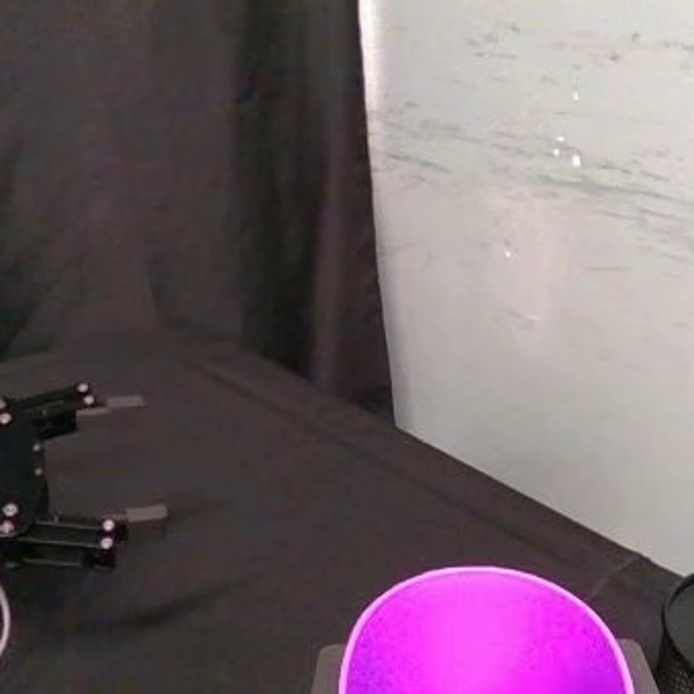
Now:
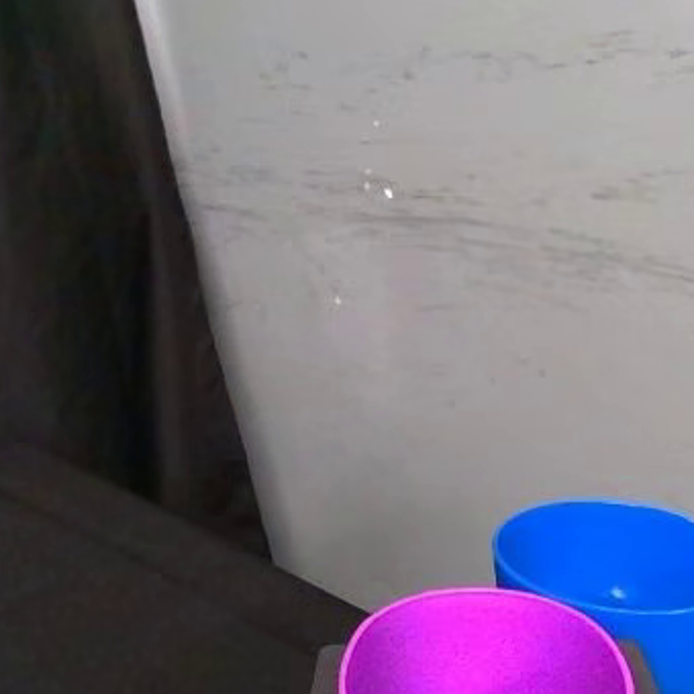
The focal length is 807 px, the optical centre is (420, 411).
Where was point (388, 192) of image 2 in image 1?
[576, 160]
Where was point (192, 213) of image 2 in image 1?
[376, 160]
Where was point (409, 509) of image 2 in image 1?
[542, 449]
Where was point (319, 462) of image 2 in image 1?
[460, 398]
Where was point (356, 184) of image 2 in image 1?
[545, 149]
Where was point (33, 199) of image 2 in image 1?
[256, 132]
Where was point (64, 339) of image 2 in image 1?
[260, 259]
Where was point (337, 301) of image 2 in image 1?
[507, 253]
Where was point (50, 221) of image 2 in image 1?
[265, 153]
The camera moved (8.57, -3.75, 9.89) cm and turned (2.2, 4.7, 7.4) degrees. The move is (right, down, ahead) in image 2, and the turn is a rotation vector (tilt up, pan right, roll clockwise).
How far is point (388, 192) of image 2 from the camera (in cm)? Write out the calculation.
Match in image 1: (576, 160)
Lens distortion: small
Without the rotation = (576, 160) rotated by (-2.2, -4.7, -7.4) degrees = (476, 183)
Parallax in x = 476 − 388 = 88 px
Pixels from centre = 476 − 420 = 56 px
Depth = (focal length × move right − pixels from centre × move ahead) ÷ parallax = (807 × 8.57 − 56 × 9.89) ÷ 88 = (6915.99 − 553.84) ÷ 88 = 6362.15 ÷ 88 = 72.3 cm
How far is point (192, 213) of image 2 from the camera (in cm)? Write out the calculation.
Match in image 1: (376, 160)
Lens distortion: small
Without the rotation = (376, 160) rotated by (-2.2, -4.7, -7.4) degrees = (280, 203)
Parallax in x = 280 − 192 = 88 px
Pixels from centre = 280 − 420 = -140 px
Depth = (focal length × move right − pixels from centre × move ahead) ÷ parallax = (807 × 8.57 − (-140) × 9.89) ÷ 88 = (6915.99 − (-1384.6)) ÷ 88 = 8300.59 ÷ 88 = 94.3 cm
